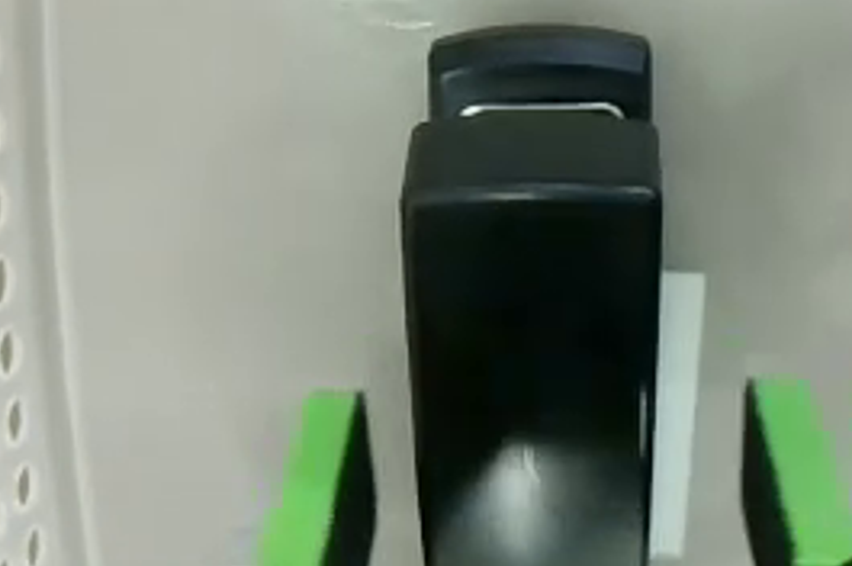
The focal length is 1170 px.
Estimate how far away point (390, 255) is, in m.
0.182
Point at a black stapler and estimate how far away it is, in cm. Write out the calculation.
Location: (532, 451)
Opposite edges: (413, 422), (654, 422)
Apparent size = 654 − 413 = 241 px
Actual size ≈ 2.7 cm
Distance from the camera = focal length × actual size / apparent size = 1170 × 2.7 / 241 = 13.1 cm
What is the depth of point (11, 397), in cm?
17.3
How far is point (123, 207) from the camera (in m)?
0.182
